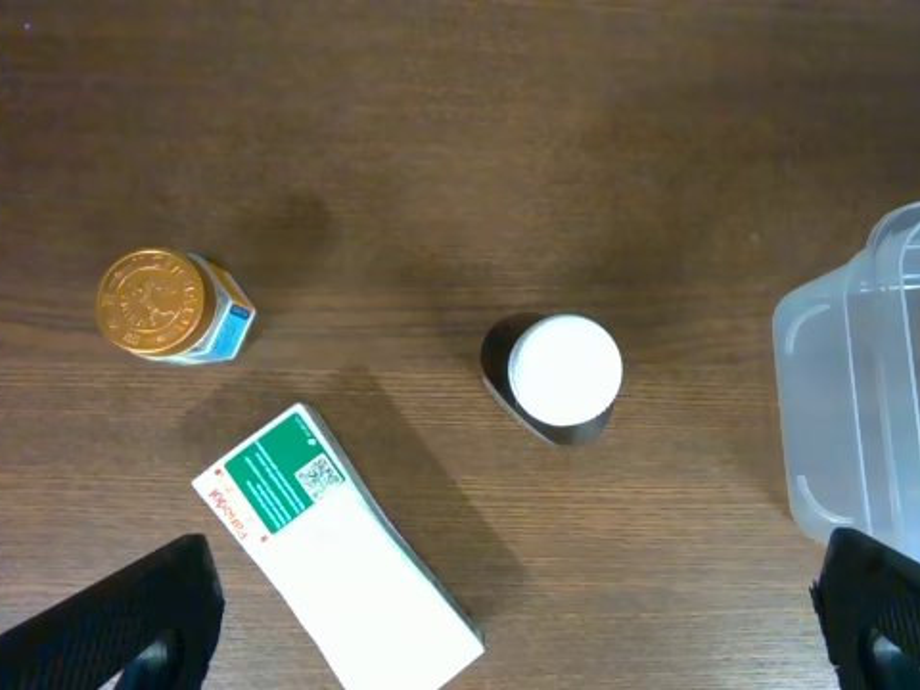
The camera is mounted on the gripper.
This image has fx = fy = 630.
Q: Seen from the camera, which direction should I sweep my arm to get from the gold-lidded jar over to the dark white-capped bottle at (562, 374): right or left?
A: Right.
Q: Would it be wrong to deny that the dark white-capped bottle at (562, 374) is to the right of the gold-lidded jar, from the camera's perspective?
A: Yes.
